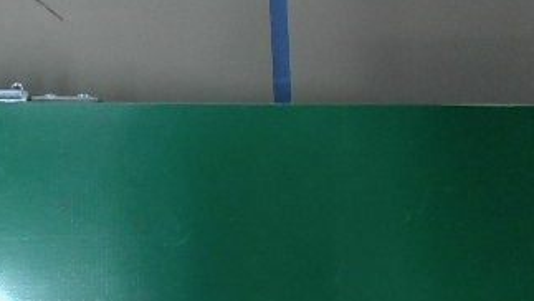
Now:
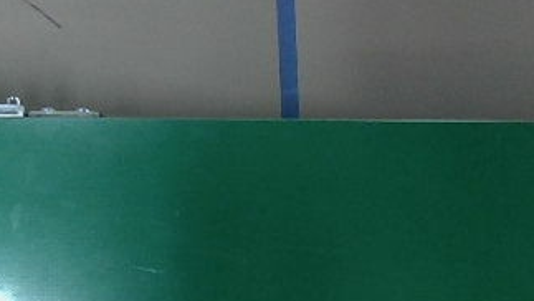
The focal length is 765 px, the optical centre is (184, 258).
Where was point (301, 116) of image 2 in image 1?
[293, 102]
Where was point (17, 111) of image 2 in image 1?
[21, 96]
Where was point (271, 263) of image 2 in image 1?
[265, 242]
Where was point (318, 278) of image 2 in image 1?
[310, 256]
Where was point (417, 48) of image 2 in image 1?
[405, 38]
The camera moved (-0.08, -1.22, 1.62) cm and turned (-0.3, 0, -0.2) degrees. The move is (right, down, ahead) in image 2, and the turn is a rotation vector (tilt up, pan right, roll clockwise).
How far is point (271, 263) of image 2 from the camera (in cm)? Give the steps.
In image 1: (265, 242)
Lens distortion: small
With the camera's turn undone = (265, 242) rotated by (0.3, 0, 0.2) degrees = (265, 238)
Disparity in y = 238 - 263 = -25 px
Pixels from centre = 238 - 258 = -20 px
Depth = (focal length × move down - pixels from centre × move ahead) / disparity = (765 × (-1.22) - (-20) × 1.62) / (-25) = (-933.3 - (-32.4)) / (-25) = -900.9 / (-25) = 36.0 cm
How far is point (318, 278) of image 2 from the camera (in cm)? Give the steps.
In image 1: (310, 256)
Lens distortion: small
With the camera's turn undone = (310, 256) rotated by (0.3, 0, 0.2) degrees = (310, 252)
Disparity in y = 252 - 278 = -26 px
Pixels from centre = 252 - 258 = -6 px
Depth = (focal length × move down - pixels from centre × move ahead) / disparity = (765 × (-1.22) - (-6) × 1.62) / (-26) = (-933.3 - (-9.72)) / (-26) = -923.58 / (-26) = 35.5 cm
